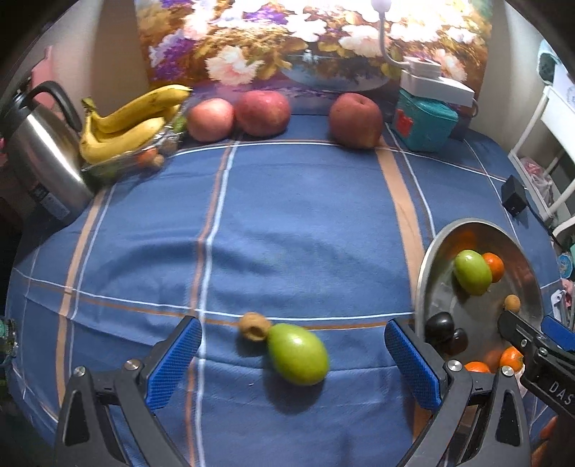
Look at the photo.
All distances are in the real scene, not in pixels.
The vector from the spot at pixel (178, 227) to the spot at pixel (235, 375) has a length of 16 centimetres.
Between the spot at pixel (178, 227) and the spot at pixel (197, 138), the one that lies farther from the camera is the spot at pixel (197, 138).
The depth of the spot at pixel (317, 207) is 22 centimetres.
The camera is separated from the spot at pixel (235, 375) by 16 centimetres.
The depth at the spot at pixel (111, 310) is 17 centimetres.
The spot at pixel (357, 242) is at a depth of 20 centimetres.
